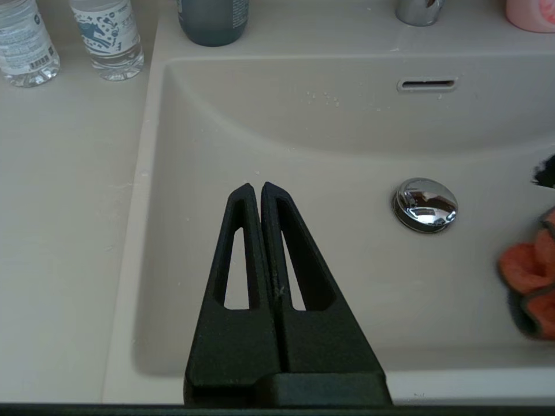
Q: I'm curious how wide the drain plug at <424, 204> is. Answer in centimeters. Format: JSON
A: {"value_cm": 6.8}
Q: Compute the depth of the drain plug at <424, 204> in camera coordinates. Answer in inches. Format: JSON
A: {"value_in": 16.7}
